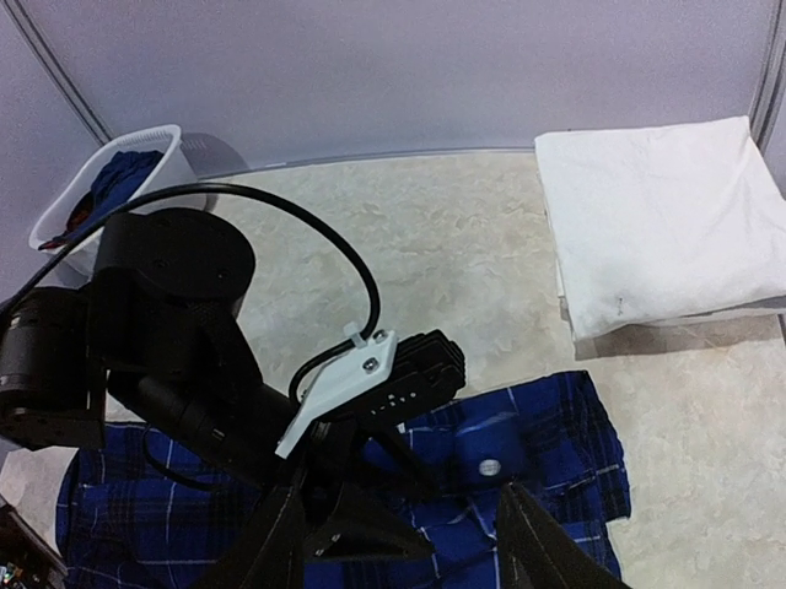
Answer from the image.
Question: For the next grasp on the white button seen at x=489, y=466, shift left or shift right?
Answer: Looks like right.

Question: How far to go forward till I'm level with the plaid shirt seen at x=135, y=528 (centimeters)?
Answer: 12.7 cm or so.

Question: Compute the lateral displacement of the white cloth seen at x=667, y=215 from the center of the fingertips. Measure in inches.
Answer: About 10.2 in to the right, I think.

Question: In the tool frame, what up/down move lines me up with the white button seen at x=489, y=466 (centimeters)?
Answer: Shift 17.0 cm down.

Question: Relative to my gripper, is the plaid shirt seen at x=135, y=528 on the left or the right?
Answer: Hmm, left.

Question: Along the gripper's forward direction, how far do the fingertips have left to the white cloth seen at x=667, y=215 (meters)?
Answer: 0.272 m ahead.

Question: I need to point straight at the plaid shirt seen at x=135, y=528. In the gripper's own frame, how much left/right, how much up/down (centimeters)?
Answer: It's 25.8 cm to the left and 25.7 cm down.

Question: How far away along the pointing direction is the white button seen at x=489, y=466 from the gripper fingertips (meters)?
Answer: 0.161 m ahead.

